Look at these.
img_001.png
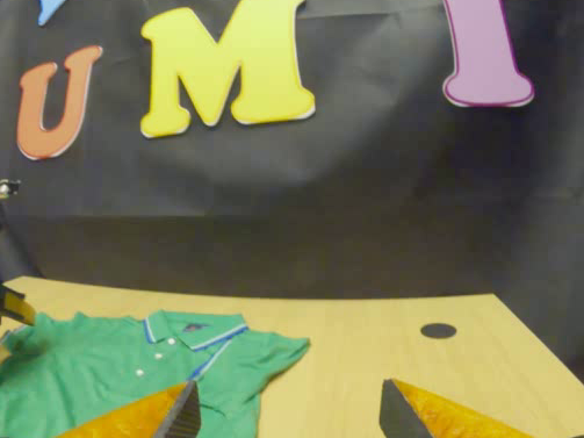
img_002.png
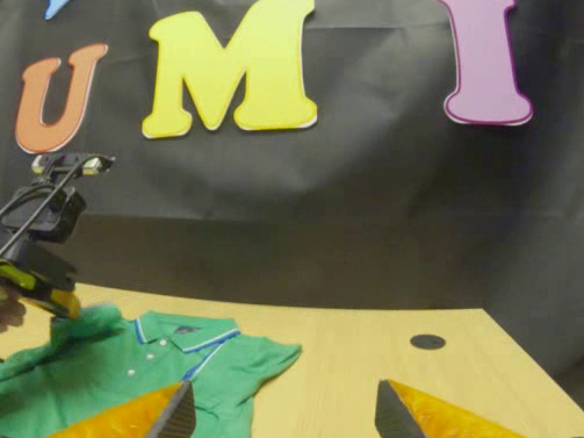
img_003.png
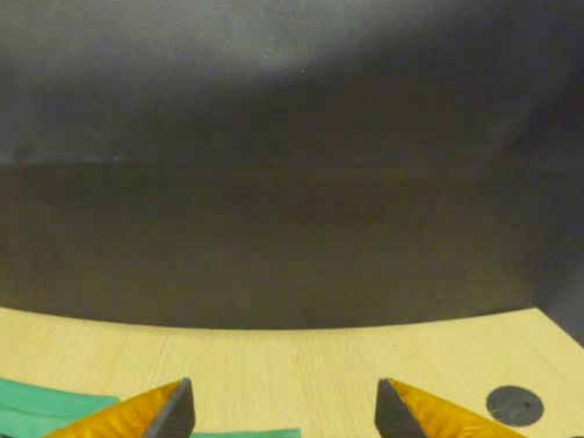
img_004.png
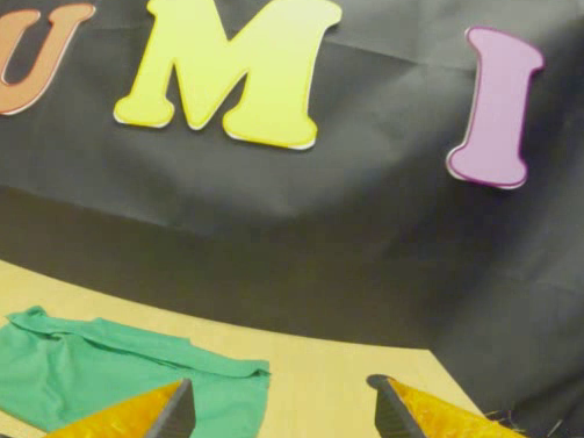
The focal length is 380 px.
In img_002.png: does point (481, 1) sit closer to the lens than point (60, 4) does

yes

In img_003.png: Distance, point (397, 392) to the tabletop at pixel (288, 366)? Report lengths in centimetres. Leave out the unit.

16.9

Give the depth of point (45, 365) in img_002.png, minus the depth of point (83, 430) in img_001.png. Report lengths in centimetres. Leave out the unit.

28.8

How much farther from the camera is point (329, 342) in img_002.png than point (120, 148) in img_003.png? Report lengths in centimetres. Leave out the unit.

31.2

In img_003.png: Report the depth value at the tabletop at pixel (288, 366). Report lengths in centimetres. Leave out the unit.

27.8

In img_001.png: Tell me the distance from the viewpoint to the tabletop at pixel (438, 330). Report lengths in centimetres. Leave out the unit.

48.9

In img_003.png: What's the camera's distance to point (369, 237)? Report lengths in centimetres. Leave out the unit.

25.7

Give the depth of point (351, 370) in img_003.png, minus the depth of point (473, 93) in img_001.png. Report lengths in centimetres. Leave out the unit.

-20.7

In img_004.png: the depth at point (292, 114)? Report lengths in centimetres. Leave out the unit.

55.2

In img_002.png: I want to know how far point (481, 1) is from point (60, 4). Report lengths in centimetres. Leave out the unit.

109.1

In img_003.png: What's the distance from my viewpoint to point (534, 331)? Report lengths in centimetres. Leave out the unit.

31.6

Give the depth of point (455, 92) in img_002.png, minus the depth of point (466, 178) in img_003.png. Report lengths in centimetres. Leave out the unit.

27.4

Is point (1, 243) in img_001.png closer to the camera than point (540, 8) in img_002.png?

no

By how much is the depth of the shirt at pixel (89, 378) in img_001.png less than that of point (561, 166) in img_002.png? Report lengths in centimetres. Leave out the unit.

11.0

